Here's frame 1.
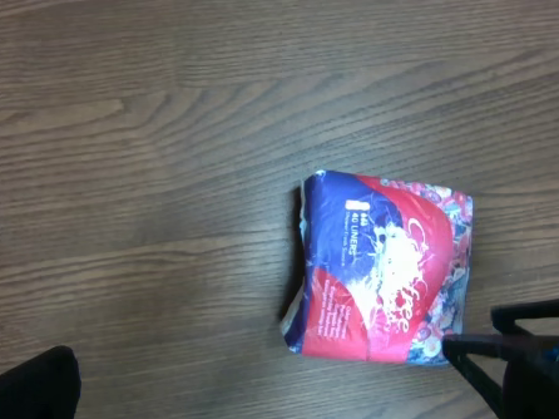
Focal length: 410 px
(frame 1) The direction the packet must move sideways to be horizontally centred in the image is left.
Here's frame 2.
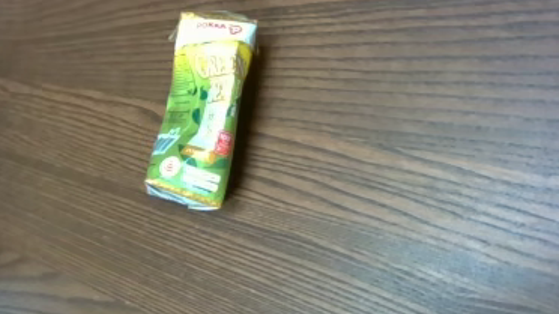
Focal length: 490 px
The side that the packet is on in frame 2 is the left.
